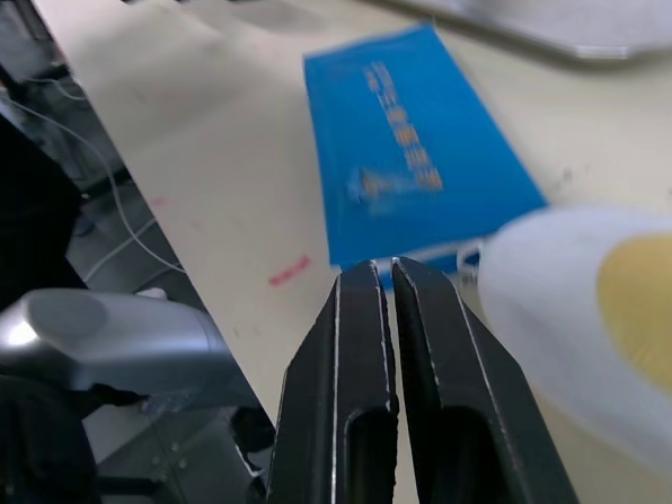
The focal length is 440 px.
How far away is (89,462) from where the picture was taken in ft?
0.91

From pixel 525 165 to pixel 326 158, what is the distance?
0.09 meters

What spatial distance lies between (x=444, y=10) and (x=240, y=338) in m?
0.25

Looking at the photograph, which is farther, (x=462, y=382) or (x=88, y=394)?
(x=88, y=394)

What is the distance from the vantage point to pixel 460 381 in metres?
0.06

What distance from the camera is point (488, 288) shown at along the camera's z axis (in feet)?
0.47

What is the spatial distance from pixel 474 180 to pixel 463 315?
0.11 meters

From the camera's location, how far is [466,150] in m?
0.18

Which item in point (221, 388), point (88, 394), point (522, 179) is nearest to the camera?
point (522, 179)

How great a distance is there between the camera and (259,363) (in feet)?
0.54

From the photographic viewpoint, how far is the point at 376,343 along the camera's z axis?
0.07 metres

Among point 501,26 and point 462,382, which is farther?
point 501,26

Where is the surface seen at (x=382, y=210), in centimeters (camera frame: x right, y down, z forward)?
(1.9, -1.7, 17.6)

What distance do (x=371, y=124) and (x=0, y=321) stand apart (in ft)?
1.13

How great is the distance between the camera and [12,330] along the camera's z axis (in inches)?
13.42

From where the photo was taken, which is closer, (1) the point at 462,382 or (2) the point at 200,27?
(1) the point at 462,382

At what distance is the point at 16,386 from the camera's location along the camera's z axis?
284 mm

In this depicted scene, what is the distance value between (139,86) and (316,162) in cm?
19.9

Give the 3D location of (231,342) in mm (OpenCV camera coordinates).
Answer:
(-41, 35, 172)

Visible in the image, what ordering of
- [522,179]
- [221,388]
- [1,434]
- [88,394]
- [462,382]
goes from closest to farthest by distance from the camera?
[462,382]
[522,179]
[1,434]
[88,394]
[221,388]

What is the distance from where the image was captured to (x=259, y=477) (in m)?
0.82

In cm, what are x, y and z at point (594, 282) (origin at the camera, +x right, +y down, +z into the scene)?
(7.5, 0.9, 12.6)
